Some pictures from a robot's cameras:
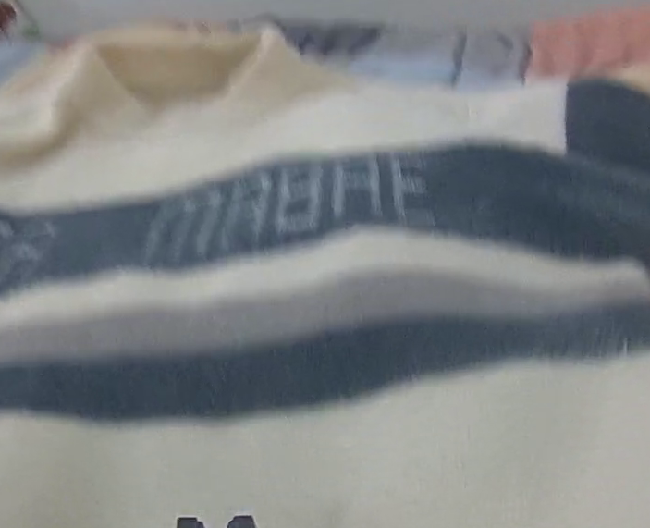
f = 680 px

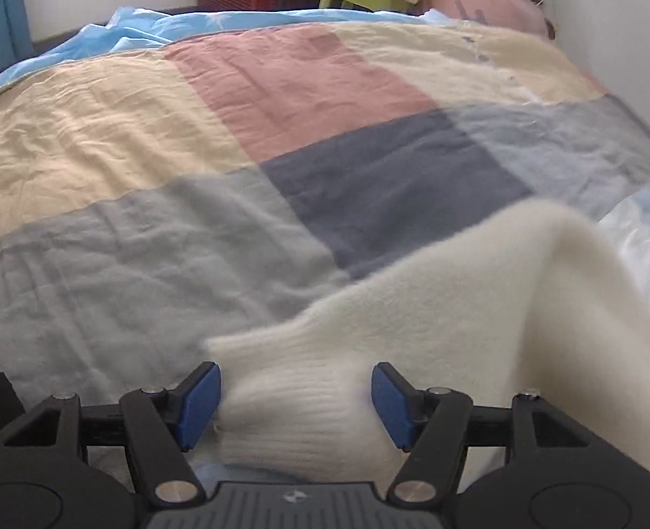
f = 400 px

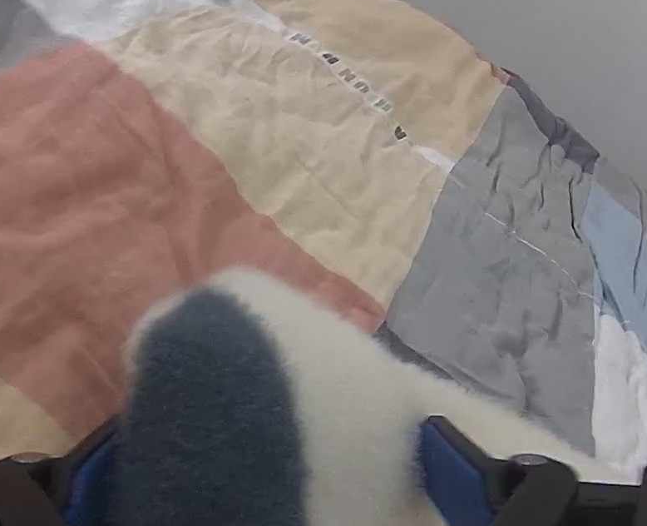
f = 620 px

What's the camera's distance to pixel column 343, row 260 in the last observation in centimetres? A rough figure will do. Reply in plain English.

The distance from the camera to pixel column 343, row 260 in the last observation is 34 centimetres.

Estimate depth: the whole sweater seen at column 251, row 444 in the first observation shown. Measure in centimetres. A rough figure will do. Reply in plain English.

The whole sweater seen at column 251, row 444 in the first observation shown lies at roughly 20 centimetres from the camera.

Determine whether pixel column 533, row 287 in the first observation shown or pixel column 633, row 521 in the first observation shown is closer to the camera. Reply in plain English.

Of pixel column 533, row 287 in the first observation shown and pixel column 633, row 521 in the first observation shown, the shallower in depth is pixel column 633, row 521 in the first observation shown.

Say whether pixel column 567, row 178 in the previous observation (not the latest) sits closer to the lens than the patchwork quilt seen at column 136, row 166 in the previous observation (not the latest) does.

No

